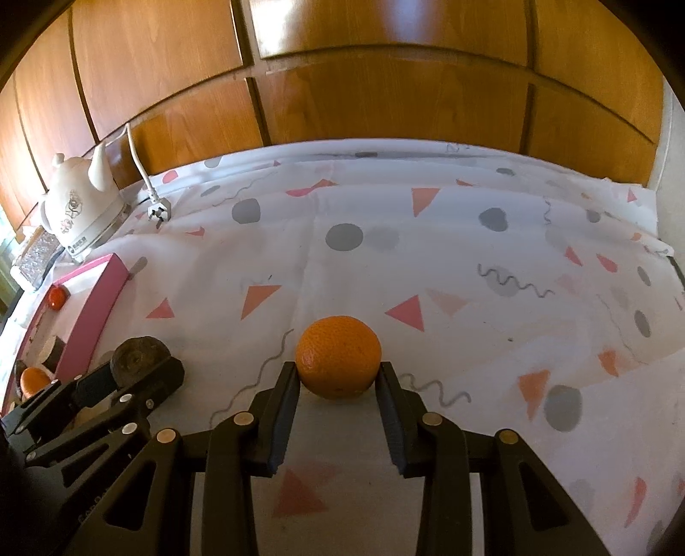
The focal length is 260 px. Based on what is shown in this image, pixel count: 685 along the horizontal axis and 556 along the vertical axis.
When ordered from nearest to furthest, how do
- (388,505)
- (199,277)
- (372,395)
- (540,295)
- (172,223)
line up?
(388,505) < (372,395) < (540,295) < (199,277) < (172,223)

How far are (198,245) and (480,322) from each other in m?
0.24

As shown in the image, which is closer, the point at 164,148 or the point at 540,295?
the point at 540,295

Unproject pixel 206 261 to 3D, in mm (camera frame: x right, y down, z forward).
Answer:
(-112, -31, 206)

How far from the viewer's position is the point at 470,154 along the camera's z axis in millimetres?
279

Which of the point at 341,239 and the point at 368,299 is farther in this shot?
the point at 341,239

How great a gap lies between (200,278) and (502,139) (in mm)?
412

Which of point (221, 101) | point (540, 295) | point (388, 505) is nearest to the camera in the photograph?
point (388, 505)

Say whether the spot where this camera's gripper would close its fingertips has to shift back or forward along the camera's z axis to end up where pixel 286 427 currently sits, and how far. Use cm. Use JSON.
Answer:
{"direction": "back", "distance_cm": 4.3}

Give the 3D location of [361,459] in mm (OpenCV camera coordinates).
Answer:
(12, 74, 105)

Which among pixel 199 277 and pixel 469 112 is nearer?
pixel 199 277

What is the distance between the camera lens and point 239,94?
0.27 meters

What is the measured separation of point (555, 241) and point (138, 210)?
1.868 feet

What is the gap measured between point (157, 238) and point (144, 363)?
0.17m

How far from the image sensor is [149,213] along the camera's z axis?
0.27 meters

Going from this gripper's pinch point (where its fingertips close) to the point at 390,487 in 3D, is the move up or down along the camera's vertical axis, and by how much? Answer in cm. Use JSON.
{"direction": "down", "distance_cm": 4.9}

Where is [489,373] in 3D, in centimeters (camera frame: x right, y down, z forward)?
(8.5, 4.1, 12.4)

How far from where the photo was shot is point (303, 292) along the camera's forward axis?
0.18m

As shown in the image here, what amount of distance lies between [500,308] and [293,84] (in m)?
0.35

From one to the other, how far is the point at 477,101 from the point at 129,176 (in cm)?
60.9

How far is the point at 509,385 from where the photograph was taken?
0.382ft

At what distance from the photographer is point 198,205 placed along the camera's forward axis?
291 mm

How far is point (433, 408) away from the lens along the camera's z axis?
11.7 centimetres

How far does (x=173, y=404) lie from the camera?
0.415ft

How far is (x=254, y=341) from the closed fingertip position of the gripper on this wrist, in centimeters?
5.8

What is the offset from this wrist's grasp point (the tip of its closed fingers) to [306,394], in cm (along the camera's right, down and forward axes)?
(-1.6, 1.4, 0.0)

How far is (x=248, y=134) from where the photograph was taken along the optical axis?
1.046 feet
